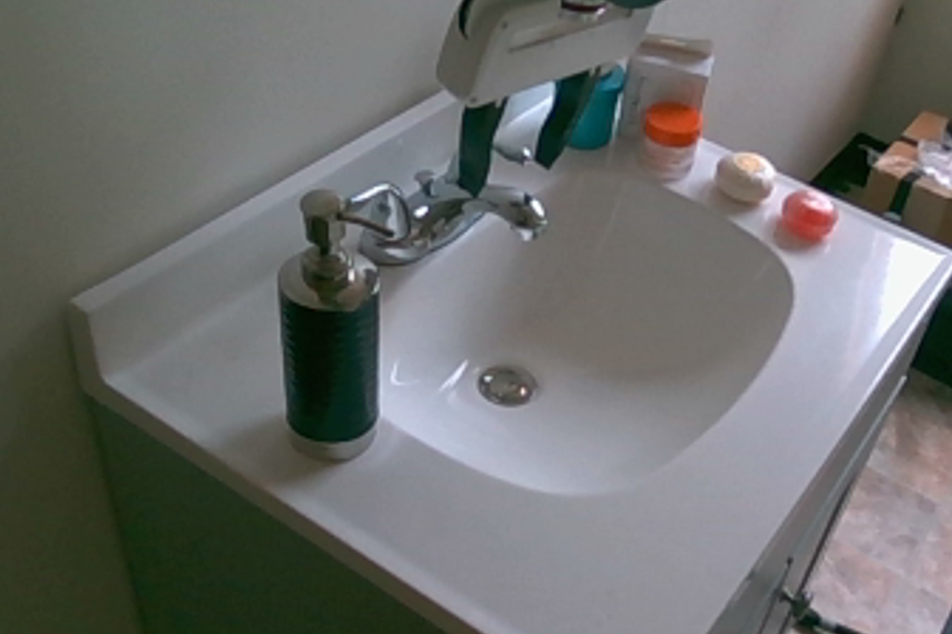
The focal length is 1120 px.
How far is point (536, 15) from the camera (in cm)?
76.0
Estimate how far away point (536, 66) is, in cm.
80.0
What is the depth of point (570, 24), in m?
0.802
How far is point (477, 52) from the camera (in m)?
0.741
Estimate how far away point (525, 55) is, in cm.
78.0
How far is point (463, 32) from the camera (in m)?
0.743
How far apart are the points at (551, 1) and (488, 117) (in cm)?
9.6
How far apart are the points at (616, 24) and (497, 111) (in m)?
0.118
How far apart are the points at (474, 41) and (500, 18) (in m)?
0.023
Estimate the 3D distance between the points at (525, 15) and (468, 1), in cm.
4.5
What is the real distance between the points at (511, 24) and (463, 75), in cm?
4.7
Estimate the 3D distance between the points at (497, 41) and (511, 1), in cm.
2.7
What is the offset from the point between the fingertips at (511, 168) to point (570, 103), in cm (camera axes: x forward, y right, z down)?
-1.2, 4.8, -5.0
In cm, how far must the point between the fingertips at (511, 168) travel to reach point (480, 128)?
7.9
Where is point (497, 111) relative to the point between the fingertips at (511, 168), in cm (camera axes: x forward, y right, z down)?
-8.7, -0.5, -2.6
